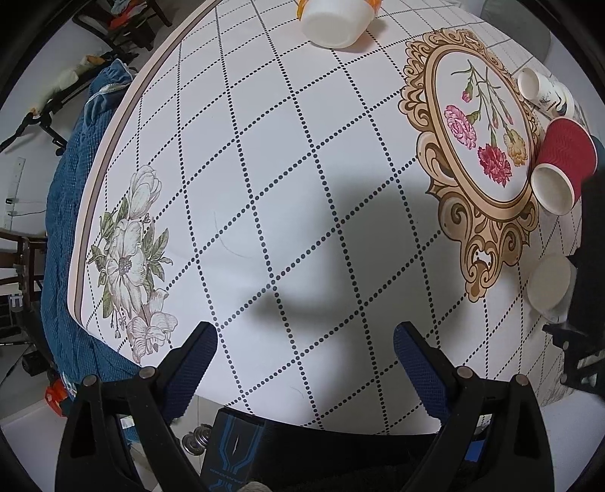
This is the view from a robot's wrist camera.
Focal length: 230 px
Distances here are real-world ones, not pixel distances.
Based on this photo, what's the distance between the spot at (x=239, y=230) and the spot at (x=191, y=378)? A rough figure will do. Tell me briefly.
My estimate is 12 centimetres.
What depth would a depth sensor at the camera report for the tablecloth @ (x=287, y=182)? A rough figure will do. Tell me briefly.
I'd estimate 17 centimetres.
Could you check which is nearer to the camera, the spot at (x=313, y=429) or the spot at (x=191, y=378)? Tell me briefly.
Looks like the spot at (x=191, y=378).
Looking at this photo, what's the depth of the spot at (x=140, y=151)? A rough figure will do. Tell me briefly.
Close to 18 centimetres.
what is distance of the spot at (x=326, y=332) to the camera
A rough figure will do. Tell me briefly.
Approximately 16 centimetres.
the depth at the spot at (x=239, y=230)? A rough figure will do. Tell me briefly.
17 centimetres or so.
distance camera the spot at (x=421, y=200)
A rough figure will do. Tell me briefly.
16 centimetres or so.
